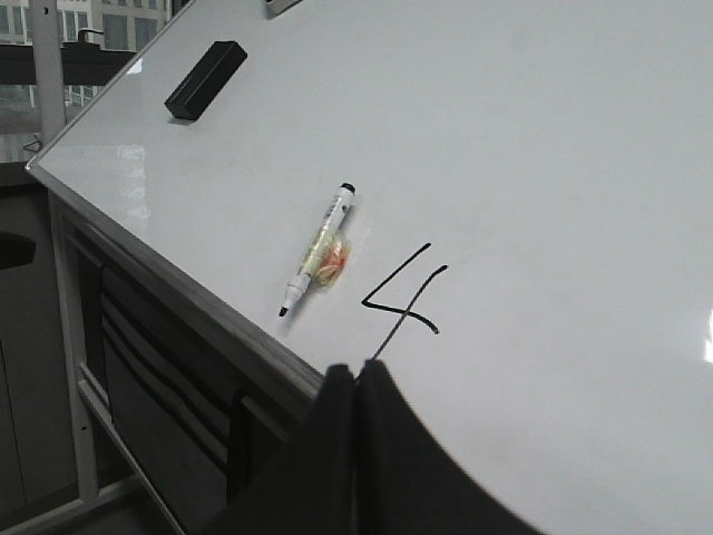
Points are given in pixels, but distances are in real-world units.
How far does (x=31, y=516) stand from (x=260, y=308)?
108.9 cm

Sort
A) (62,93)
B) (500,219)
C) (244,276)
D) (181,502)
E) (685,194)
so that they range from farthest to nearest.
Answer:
(62,93)
(181,502)
(244,276)
(500,219)
(685,194)

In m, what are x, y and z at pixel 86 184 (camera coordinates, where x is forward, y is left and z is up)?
(0.746, 0.373, 0.097)

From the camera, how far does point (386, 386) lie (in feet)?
0.332

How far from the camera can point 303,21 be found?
718 mm

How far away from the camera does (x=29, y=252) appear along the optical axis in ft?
1.544

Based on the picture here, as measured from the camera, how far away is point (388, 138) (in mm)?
515

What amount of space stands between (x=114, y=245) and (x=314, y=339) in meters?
0.353

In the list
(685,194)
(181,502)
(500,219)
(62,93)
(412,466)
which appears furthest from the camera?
(62,93)

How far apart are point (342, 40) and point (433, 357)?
17.03 inches

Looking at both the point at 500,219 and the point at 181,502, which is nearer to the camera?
the point at 500,219

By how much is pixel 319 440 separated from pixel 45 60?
100.1 centimetres

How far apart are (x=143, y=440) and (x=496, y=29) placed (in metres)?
0.744

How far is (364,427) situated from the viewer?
9.1 centimetres

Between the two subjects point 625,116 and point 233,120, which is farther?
point 233,120

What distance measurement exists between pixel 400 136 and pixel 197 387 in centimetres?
37.1

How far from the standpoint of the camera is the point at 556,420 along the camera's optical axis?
1.029 feet

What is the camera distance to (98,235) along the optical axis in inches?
27.41

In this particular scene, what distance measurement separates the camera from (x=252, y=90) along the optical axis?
0.679 metres

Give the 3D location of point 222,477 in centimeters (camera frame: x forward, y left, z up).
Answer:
(63.1, 16.0, -25.5)

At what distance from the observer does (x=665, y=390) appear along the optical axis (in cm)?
29.9

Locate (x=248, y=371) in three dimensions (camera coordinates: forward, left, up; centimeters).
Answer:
(46.9, 9.6, -9.9)

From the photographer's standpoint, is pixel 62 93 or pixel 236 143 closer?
pixel 236 143
